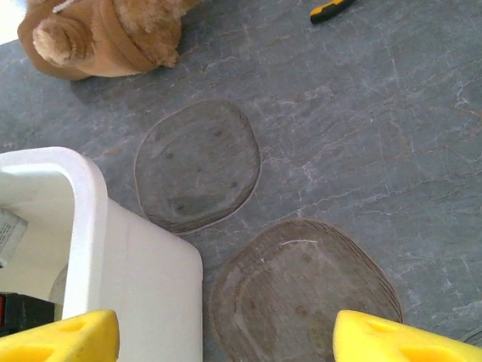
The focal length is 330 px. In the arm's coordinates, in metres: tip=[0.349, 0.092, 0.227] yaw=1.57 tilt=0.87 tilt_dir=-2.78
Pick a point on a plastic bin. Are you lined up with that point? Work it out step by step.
Plastic bin: pixel (131, 268)
Spot straight below the gripper: (324, 322)
Offset right in the picture ~ -0.102 m
Offset up in the picture ~ 0.034 m
Picture right, in the arm's axes = (cos(yaw), sin(yaw)) = (cos(1.57), sin(1.57)) = (0.001, 1.000)
Picture up, in the arm's axes = (-sin(yaw), cos(yaw)) = (-1.000, 0.001)
Move = offset right * picture right + offset up * picture up = -0.102 * (0.001, 1.000) + 0.034 * (-1.000, 0.001) = (-0.034, -0.102) m
Target = tip + move = (0.349, 0.092) + (-0.034, -0.102) = (0.315, -0.010) m
Length of the move = sqrt((-0.034)**2 + (-0.102)**2) = 0.108 m
Lined up (within 0.02 m)? 0.108 >= 0.02, so no
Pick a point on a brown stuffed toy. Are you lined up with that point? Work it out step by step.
Brown stuffed toy: pixel (72, 38)
Spot straight below the gripper: (324, 322)
Offset right in the picture ~ -0.221 m
Offset up in the picture ~ 0.287 m
Picture right, in the arm's axes = (cos(yaw), sin(yaw)) = (cos(1.57), sin(1.57)) = (0.001, 1.000)
Picture up, in the arm's axes = (-sin(yaw), cos(yaw)) = (-1.000, 0.001)
Move = offset right * picture right + offset up * picture up = -0.221 * (0.001, 1.000) + 0.287 * (-1.000, 0.001) = (-0.287, -0.221) m
Target = tip + move = (0.349, 0.092) + (-0.287, -0.221) = (0.062, -0.129) m
Length of the move = sqrt((-0.287)**2 + (-0.221)**2) = 0.362 m
Lined up (within 0.02 m)? 0.362 >= 0.02, so no
